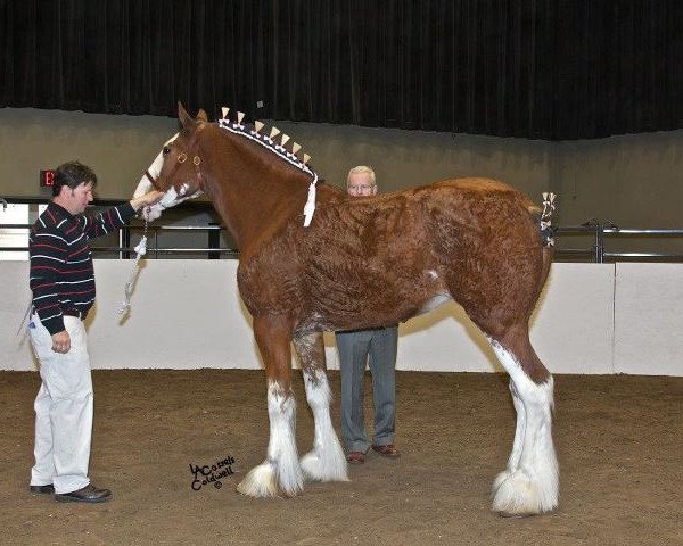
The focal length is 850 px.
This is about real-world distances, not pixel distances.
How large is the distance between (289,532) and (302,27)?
11249mm

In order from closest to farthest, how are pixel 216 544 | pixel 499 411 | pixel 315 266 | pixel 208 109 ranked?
pixel 216 544
pixel 315 266
pixel 499 411
pixel 208 109

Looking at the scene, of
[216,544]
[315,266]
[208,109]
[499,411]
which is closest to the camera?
[216,544]

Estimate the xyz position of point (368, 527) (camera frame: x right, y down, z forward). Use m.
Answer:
(0.11, 1.09, 3.64)

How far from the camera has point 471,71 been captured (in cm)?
1477

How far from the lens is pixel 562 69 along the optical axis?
1530 centimetres

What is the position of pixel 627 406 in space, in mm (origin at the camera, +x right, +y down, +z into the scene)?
(2226, 1040, 6629)

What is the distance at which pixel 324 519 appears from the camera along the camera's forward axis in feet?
12.3

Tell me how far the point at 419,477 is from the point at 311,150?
10601 millimetres

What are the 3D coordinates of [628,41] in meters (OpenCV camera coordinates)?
(4.86, -3.92, 14.42)

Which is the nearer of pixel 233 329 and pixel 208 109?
pixel 233 329

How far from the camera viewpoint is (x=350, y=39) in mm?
13969

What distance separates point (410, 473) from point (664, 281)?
4.37 m

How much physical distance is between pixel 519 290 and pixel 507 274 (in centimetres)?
9

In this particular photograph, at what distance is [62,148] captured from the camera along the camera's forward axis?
13.2 metres

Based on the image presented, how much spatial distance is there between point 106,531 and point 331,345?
14.8ft

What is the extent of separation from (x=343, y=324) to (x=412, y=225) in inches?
25.4

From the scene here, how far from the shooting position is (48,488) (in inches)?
165

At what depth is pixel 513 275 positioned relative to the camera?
148 inches

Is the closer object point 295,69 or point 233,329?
point 233,329

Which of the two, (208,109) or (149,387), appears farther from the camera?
(208,109)

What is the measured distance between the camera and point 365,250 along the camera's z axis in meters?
3.93

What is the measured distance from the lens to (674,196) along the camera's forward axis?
1455cm
